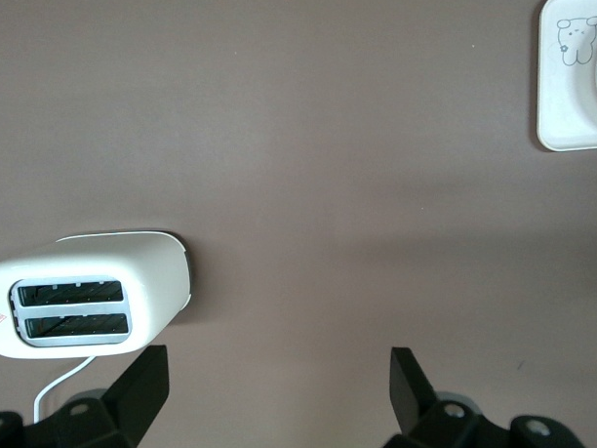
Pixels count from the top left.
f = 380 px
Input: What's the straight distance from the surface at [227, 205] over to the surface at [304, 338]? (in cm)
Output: 25.0 cm.
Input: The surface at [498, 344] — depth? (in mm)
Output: 614 mm.
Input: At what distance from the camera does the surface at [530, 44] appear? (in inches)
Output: 21.3 in.
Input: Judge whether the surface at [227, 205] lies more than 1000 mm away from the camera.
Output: No.
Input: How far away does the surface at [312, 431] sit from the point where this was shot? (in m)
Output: 0.647 m.
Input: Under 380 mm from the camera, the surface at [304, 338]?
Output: No.
